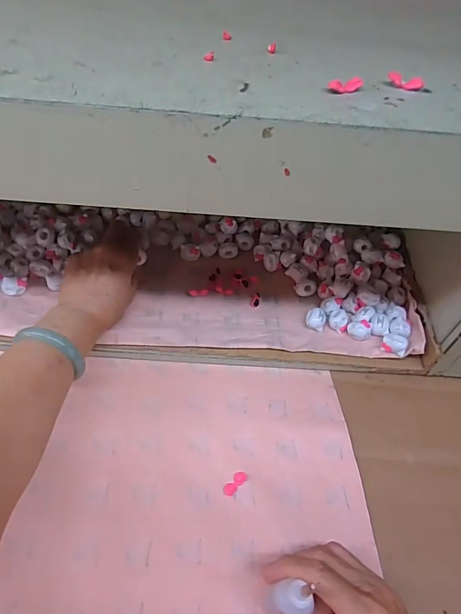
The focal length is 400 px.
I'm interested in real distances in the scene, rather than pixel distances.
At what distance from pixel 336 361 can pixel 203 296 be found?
173 millimetres

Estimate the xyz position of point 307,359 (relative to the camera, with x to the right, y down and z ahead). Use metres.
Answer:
(0.085, 0.058, 0.443)

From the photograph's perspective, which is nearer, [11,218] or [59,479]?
[59,479]

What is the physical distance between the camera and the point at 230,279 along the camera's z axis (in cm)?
50.7

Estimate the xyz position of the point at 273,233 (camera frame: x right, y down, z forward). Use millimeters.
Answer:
(59, -102, 556)

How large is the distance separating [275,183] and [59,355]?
228 millimetres

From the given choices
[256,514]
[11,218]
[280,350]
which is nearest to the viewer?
[256,514]

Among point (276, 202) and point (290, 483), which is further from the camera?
point (290, 483)

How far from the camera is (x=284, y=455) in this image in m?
0.388

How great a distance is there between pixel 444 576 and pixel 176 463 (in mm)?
246

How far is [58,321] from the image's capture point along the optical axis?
36.5 cm

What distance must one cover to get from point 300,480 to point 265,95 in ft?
1.058

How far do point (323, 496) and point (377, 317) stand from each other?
0.664 ft

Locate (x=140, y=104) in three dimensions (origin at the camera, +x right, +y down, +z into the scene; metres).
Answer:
(-0.052, -0.117, 0.228)

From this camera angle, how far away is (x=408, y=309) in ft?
1.529

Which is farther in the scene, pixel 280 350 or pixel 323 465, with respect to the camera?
pixel 280 350

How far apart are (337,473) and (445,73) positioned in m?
0.343

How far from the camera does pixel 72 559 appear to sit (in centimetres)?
32.2

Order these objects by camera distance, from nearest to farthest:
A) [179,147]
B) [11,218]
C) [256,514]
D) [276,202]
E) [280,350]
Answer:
1. [179,147]
2. [276,202]
3. [256,514]
4. [280,350]
5. [11,218]

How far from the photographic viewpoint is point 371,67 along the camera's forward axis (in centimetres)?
28.3

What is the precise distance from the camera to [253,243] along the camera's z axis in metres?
0.544

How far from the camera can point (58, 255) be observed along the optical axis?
1.622 ft

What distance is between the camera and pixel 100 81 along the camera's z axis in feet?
0.793
